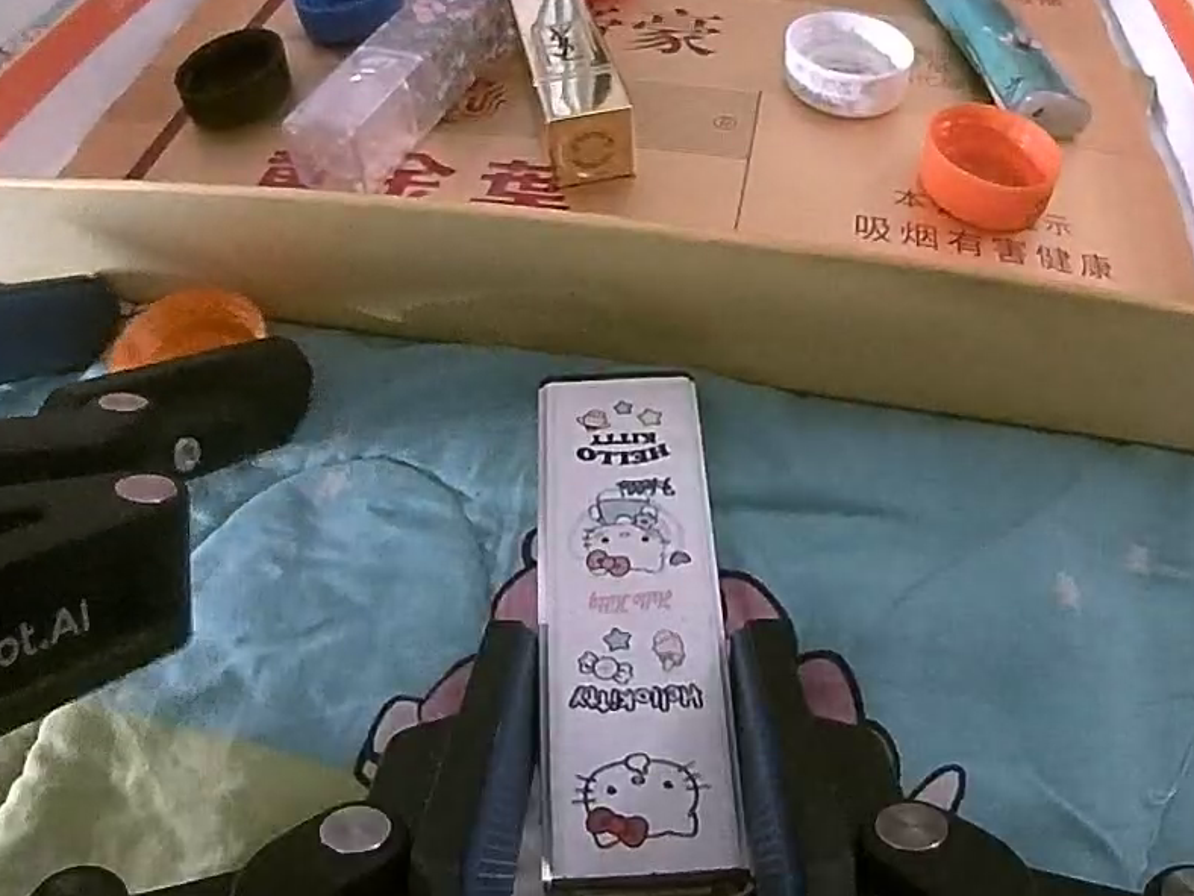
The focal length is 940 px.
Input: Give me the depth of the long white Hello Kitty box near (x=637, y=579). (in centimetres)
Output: roughly 12.4 cm
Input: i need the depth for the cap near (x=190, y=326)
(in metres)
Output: roughly 0.157 m
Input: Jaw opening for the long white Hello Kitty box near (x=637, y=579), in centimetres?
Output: roughly 2.4 cm
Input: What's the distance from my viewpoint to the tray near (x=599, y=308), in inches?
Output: roughly 5.9 in
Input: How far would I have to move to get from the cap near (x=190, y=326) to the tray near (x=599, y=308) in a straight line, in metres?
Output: roughly 0.076 m
